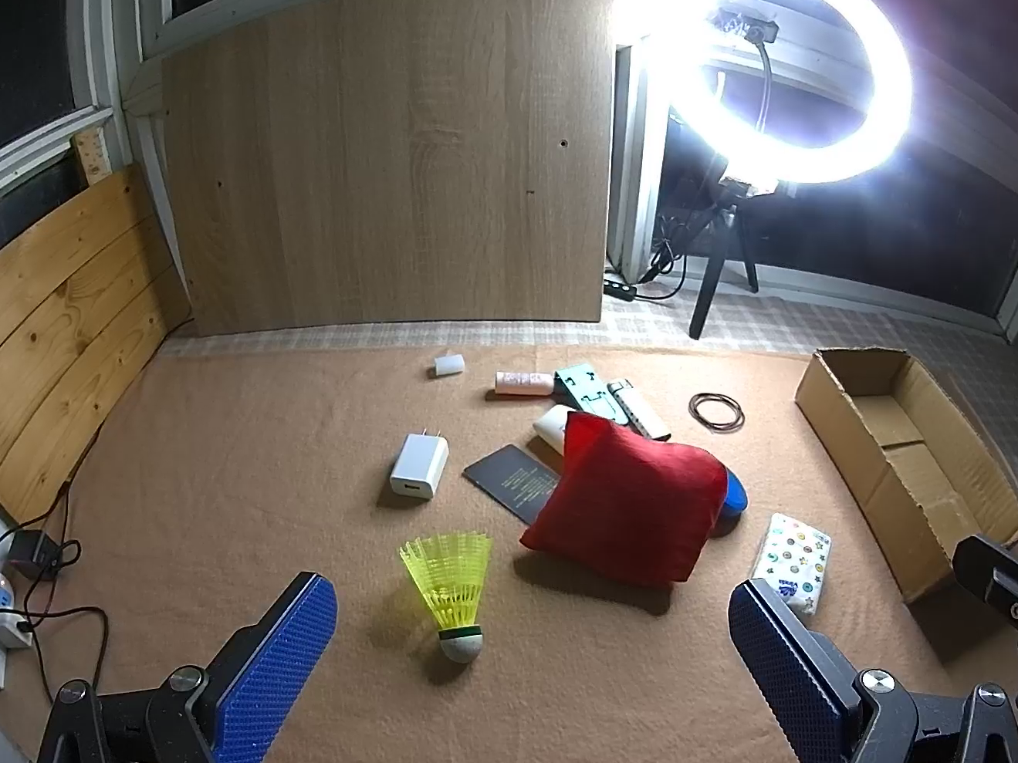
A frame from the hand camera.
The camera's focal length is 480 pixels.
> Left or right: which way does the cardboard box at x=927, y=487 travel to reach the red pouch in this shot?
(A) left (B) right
A
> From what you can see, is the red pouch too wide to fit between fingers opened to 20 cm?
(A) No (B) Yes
A
